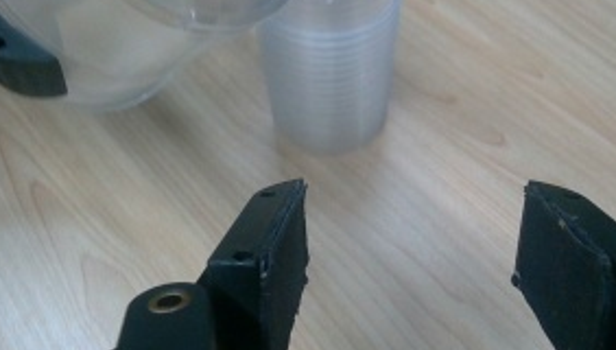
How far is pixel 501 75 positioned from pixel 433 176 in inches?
3.79

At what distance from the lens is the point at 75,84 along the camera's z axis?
0.14m

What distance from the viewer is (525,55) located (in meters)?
0.32

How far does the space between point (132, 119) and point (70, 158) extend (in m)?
0.04

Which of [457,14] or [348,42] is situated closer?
[348,42]

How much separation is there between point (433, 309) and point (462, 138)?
10.9 centimetres

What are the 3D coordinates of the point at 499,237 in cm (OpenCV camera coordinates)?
(10.5, 3.4, 24.8)

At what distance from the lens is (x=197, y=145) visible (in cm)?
29.2

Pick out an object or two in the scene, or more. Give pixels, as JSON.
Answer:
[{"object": "held cup", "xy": [125, 1]}]

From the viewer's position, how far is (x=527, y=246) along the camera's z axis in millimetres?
94

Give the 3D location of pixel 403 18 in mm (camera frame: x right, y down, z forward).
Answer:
(69, -113, 342)

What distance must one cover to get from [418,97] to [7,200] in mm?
244

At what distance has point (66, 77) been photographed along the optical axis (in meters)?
0.14

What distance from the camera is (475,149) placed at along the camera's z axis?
278mm

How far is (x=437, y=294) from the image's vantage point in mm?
234

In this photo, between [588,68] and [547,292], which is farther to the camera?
[588,68]

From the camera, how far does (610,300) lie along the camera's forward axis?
0.06m
